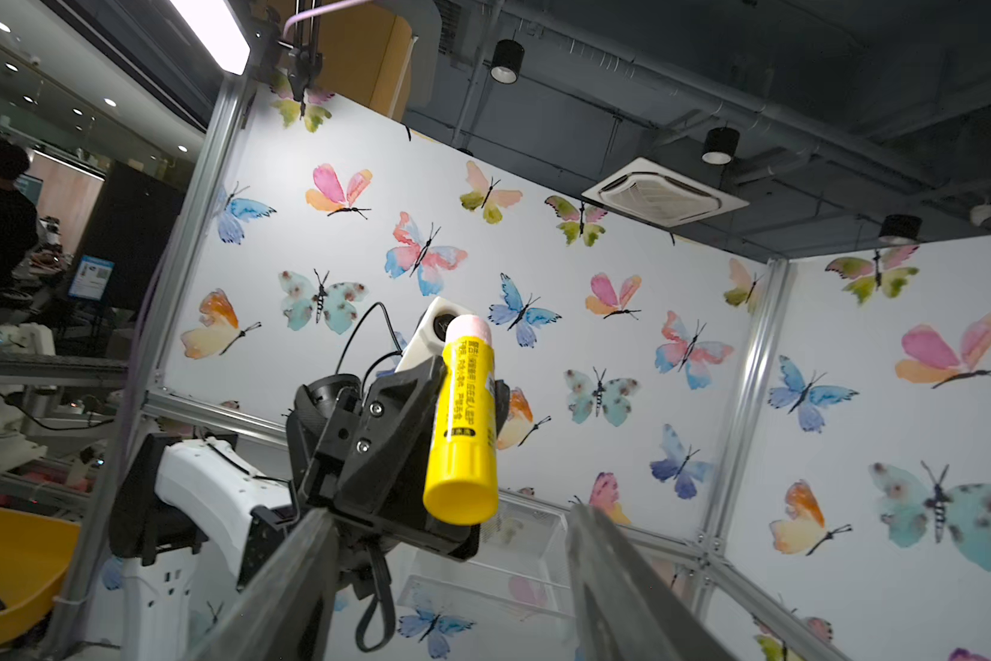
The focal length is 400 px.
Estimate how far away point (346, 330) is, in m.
0.72
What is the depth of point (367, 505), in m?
0.19
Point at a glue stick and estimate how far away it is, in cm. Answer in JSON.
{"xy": [462, 453], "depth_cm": 13.4}
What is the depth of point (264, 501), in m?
0.34
